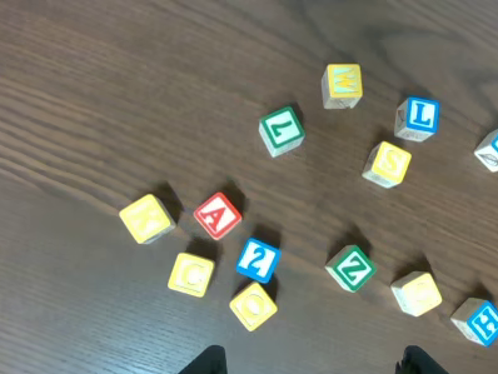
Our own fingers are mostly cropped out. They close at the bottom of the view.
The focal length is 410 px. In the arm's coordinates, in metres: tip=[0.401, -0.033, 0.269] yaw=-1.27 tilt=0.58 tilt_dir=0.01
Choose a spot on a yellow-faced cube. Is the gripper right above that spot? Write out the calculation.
Yellow-faced cube: pixel (252, 305)
Where the gripper would land: (252, 294)
Error right in the image ≈ 0.000 m
Error up in the image ≈ -0.009 m
Image right, in the arm's axes = (cos(yaw), sin(yaw)) = (cos(-1.27), sin(-1.27)) = (0.296, -0.955)
Image up, in the arm's axes = (-sin(yaw), cos(yaw)) = (0.955, 0.296)
Move = error right × image right + error up × image up = 0.000 × (0.296, -0.955) + (-0.009) × (0.955, 0.296) = (-0.009, -0.003) m
Goal = tip + move = (0.401, -0.033) + (-0.009, -0.003) = (0.392, -0.036) m
Distance to move = √((-0.009)² + (-0.003)²) = 0.009 m
Lined up (within 0.02 m)? 0.009 < 0.02, so yes
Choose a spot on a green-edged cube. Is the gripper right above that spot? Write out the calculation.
Green-edged cube: pixel (279, 125)
Where the gripper would land: (252, 294)
Error right in the image ≈ 0.019 m
Error up in the image ≈ 0.144 m
Image right, in the arm's axes = (cos(yaw), sin(yaw)) = (cos(-1.27), sin(-1.27)) = (0.296, -0.955)
Image up, in the arm's axes = (-sin(yaw), cos(yaw)) = (0.955, 0.296)
Move = error right × image right + error up × image up = 0.019 × (0.296, -0.955) + 0.144 × (0.955, 0.296) = (0.143, 0.024) m
Goal = tip + move = (0.401, -0.033) + (0.143, 0.024) = (0.544, -0.009) m
Distance to move = √(0.143² + 0.024²) = 0.145 m
Lined up (within 0.02 m)? 0.145 ≥ 0.02, so no
